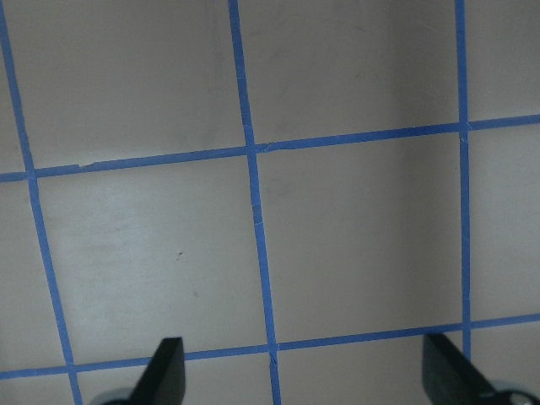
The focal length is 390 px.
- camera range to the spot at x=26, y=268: 45.2cm
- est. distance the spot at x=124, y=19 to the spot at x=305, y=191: 26.5cm
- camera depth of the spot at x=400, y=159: 44.2cm
